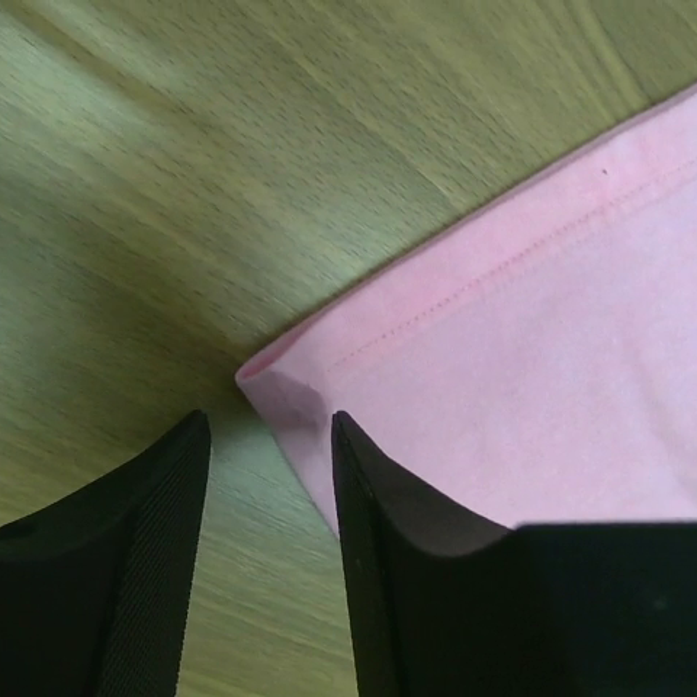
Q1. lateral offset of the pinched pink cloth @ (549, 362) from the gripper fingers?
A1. Approximately 8.6 cm right.

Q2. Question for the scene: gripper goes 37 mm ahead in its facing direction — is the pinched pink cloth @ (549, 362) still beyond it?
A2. No.

